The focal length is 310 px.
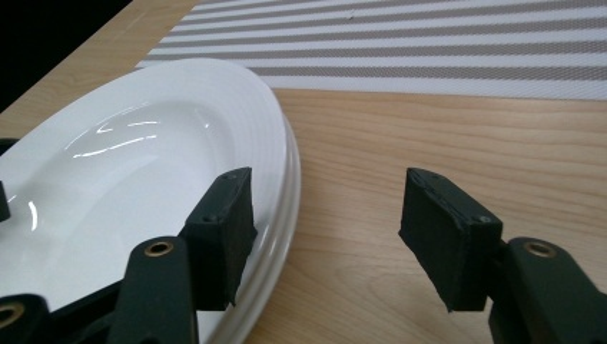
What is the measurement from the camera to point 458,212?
7.1 cm

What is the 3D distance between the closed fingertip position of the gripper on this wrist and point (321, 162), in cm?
7.7

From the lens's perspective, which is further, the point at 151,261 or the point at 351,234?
the point at 351,234

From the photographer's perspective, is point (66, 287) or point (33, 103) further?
point (33, 103)

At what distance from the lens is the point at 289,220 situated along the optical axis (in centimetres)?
12.6

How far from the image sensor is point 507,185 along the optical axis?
145 millimetres

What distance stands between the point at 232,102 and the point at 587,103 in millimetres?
181

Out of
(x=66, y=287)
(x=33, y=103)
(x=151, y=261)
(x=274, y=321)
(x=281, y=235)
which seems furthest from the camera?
(x=33, y=103)

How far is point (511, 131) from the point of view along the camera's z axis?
16.1 centimetres

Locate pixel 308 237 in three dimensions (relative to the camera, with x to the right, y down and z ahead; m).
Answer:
(0.003, 0.034, 0.161)

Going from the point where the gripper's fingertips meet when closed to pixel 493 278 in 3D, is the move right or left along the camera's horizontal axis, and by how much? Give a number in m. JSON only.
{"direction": "right", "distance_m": 0.033}

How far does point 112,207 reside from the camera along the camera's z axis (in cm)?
19.2

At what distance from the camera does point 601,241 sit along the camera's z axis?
4.78 inches

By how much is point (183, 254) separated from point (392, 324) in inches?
3.88

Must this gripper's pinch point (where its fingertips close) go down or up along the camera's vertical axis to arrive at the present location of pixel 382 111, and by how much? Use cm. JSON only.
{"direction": "up", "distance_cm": 4.5}

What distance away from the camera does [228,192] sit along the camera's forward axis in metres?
0.082

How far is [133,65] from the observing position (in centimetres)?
35.7

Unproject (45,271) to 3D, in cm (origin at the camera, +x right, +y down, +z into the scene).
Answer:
(-15.0, 5.8, 17.9)

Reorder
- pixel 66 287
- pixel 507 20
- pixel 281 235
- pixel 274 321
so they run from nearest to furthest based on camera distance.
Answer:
pixel 281 235 → pixel 274 321 → pixel 66 287 → pixel 507 20

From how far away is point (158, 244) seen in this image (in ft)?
0.223

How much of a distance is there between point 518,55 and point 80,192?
289 mm

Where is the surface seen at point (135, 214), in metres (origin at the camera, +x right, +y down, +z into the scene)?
(-0.099, 0.025, 0.182)

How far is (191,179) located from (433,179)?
0.136 metres

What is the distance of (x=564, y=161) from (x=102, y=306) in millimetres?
184

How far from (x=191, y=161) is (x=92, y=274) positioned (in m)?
0.081

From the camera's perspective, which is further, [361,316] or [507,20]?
[507,20]

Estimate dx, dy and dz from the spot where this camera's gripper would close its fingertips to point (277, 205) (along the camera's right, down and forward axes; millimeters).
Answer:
(-19, 6, 6)
